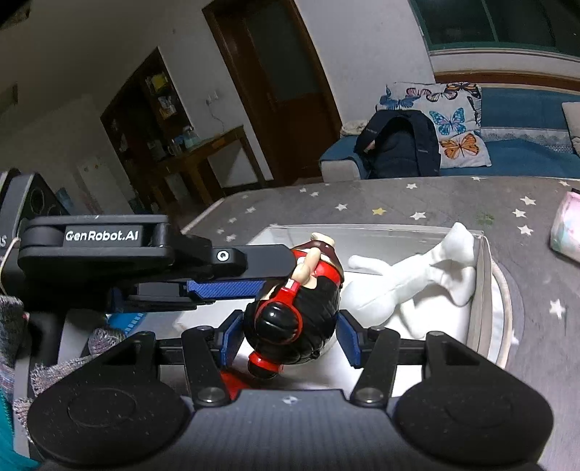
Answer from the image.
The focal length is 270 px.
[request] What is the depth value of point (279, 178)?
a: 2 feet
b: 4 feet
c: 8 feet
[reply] c
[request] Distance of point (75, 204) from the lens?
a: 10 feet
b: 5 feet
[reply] a
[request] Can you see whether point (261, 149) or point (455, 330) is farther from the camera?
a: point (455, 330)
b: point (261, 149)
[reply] b
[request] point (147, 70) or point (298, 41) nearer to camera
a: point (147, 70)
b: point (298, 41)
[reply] b
